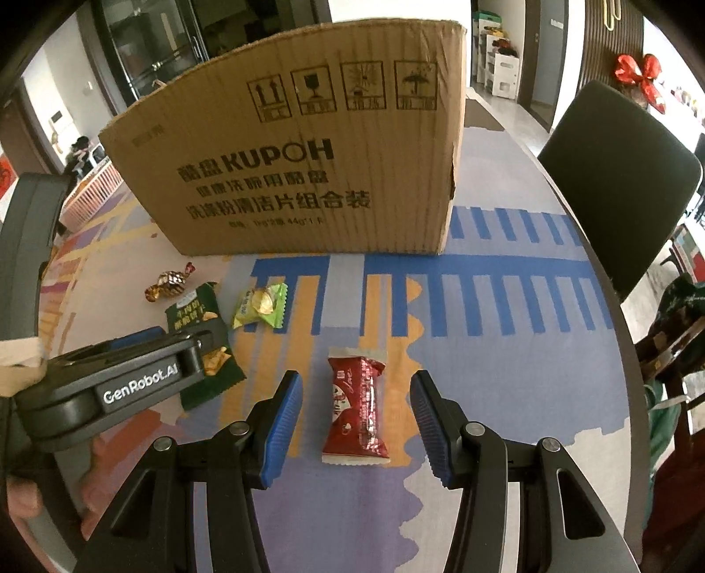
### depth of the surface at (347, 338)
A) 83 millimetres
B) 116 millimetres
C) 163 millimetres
C

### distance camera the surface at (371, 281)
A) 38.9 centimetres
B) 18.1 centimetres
B

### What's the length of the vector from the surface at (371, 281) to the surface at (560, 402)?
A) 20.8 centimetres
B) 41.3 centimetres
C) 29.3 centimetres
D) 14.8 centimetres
D

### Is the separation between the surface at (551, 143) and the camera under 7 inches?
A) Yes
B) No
B

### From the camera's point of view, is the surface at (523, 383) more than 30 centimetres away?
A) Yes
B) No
B

